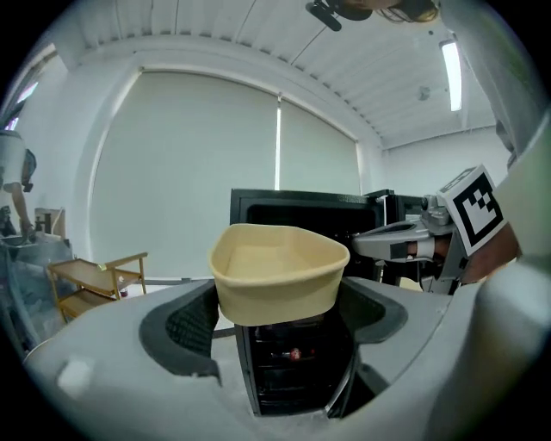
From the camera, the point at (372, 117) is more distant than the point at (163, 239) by 32.9 in.
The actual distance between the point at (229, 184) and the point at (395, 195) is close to 43.6 in.
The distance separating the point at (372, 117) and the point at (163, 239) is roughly 133.4 in.
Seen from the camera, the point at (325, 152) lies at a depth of 64.0 in.
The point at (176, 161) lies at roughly 33.5 in from the camera.
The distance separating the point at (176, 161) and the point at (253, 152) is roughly 27.2 in.
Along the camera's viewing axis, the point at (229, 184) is 42.2 in out.
